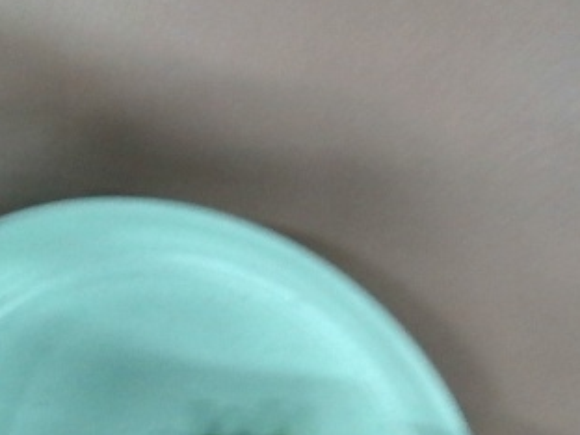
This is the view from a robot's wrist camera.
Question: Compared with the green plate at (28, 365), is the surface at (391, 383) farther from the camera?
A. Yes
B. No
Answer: B. No

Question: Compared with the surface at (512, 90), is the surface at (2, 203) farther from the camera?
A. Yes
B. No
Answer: A. Yes

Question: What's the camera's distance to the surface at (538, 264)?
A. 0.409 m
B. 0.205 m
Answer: B. 0.205 m

